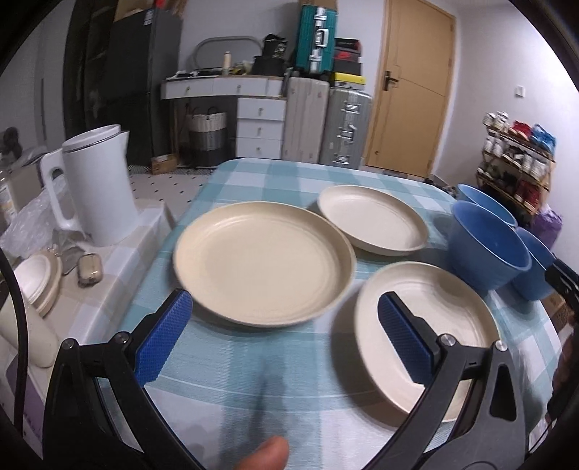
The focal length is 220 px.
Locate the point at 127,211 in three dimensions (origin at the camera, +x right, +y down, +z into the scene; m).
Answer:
(-0.387, -0.034, 0.454)

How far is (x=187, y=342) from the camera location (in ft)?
0.626

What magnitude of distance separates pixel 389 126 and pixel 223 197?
2.790 metres

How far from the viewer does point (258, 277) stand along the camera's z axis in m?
0.280

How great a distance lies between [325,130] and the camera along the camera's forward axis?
6.234ft

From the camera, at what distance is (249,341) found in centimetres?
20.5

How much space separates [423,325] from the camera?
0.071 meters

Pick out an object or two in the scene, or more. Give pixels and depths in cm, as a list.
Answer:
- white kettle (96, 188): 35.2 cm
- checked tablecloth (275, 365): 18.5 cm

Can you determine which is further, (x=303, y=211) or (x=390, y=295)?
(x=303, y=211)

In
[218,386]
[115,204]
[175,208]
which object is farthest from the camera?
[175,208]

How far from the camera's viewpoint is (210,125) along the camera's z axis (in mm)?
1886

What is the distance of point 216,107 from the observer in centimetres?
197.6

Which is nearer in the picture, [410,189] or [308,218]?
[308,218]

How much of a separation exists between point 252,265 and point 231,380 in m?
0.160

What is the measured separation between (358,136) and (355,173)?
1485mm

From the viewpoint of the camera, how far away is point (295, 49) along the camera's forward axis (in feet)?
5.680

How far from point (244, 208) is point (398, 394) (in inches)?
13.57

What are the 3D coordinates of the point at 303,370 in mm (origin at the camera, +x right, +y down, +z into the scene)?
(20, 143, 183)
